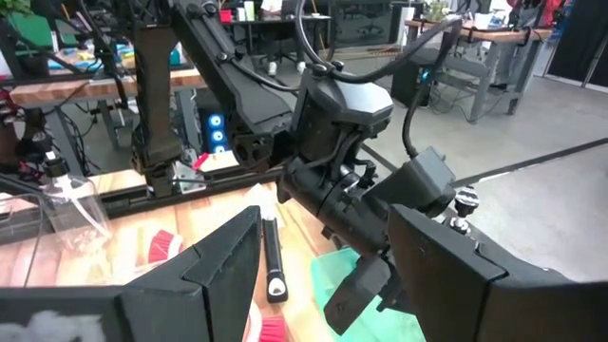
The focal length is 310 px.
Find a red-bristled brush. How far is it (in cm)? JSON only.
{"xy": [167, 242], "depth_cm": 49.9}
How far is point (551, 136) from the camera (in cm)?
277.8
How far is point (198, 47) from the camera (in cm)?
33.1
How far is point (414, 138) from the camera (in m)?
2.761
